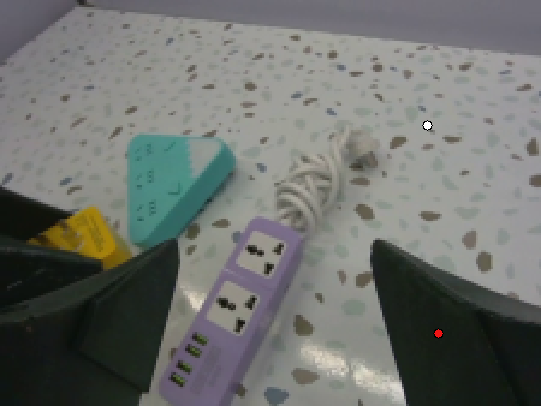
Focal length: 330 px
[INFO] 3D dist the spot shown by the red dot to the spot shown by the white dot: 34.8 cm
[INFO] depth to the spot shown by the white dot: 38.3 cm
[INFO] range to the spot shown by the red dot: 8.8 cm
